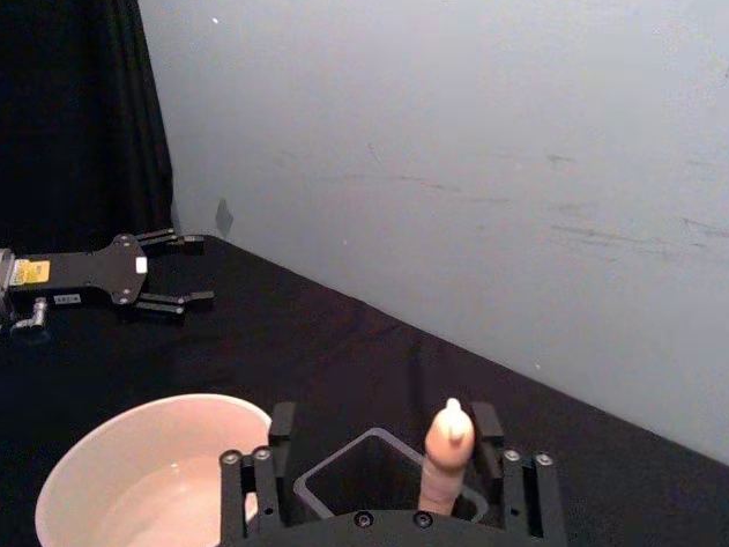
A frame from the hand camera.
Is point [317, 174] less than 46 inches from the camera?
yes
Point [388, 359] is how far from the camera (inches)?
19.2 inches or so.
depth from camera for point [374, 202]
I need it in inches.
Looks like 22.1 inches.
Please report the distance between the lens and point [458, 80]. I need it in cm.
Its depth is about 43.8 centimetres.
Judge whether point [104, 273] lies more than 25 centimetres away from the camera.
yes
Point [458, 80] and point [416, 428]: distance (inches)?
Straight line: 12.9 inches.
